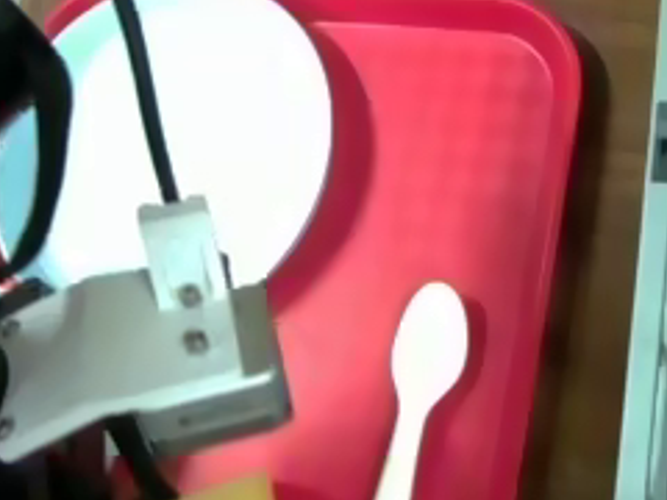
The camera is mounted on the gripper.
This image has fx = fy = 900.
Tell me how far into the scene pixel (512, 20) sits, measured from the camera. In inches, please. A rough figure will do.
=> It's 17 inches away.
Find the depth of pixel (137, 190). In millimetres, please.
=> Estimated at 484 millimetres.
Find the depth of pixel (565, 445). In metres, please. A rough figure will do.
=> Maybe 0.37 metres.
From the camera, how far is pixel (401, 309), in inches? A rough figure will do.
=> Roughly 16 inches.
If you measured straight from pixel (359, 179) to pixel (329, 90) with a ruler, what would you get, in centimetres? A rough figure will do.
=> Around 4 centimetres.
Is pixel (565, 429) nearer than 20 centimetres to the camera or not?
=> no
